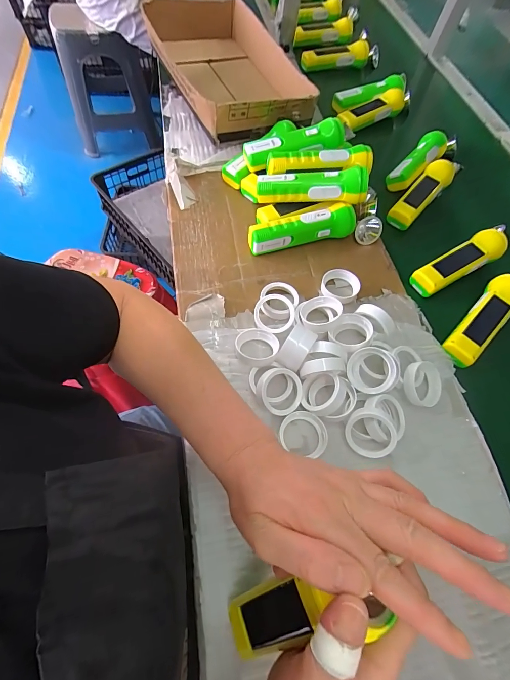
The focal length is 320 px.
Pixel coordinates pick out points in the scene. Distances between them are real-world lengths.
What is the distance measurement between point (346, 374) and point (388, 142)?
32.56 inches

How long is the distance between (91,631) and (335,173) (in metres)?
0.52

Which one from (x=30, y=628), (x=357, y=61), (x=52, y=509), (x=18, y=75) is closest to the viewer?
(x=30, y=628)

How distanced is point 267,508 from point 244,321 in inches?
10.50

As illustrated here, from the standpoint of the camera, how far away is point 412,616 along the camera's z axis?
16.0 cm

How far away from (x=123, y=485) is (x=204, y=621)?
18.4 cm

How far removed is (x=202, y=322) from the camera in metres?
0.42

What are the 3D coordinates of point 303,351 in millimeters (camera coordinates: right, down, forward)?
(54, 13, 365)

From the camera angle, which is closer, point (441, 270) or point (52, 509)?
point (52, 509)

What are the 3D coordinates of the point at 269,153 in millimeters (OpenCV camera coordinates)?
(21, -275, 479)

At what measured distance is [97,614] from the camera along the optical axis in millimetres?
162

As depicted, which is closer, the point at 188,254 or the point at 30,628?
the point at 30,628

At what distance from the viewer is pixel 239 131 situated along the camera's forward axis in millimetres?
564

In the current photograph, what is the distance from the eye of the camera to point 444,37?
705mm

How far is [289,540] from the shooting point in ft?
0.61

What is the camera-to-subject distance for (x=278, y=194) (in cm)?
47.0

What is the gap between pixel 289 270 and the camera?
0.48 m

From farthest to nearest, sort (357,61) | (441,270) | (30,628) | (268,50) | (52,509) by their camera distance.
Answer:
(357,61) → (268,50) → (441,270) → (52,509) → (30,628)

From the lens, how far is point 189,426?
0.27 metres

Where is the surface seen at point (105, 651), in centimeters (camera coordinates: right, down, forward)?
(-7.2, 15.1, 15.8)

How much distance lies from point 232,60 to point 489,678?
996 millimetres

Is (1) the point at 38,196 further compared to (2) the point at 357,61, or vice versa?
(1) the point at 38,196

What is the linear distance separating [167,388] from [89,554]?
4.85 inches
